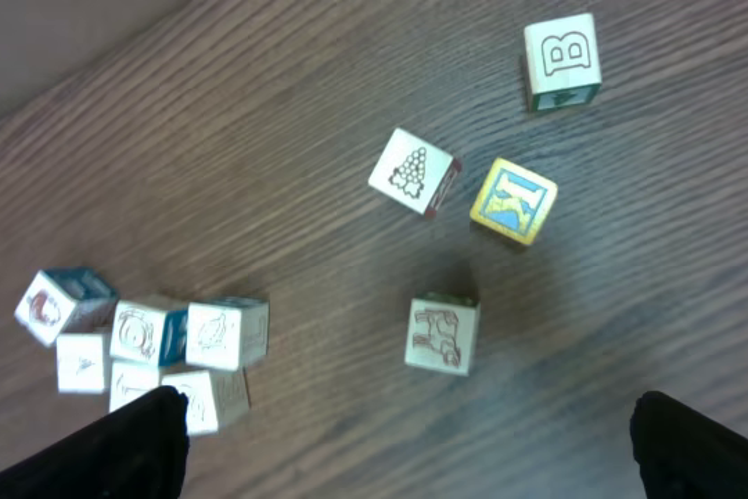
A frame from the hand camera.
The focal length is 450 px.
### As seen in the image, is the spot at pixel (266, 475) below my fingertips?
Yes.

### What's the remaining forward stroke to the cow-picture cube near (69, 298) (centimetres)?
13.9 cm.

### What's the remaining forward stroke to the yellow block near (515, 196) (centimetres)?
11.8 cm.

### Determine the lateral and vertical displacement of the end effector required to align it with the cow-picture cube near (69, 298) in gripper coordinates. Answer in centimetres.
Move 19.6 cm to the left and 5.7 cm down.

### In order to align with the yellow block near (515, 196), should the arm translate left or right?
I'm going with right.

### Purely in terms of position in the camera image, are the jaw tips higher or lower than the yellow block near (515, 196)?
The jaw tips are lower in the camera image.

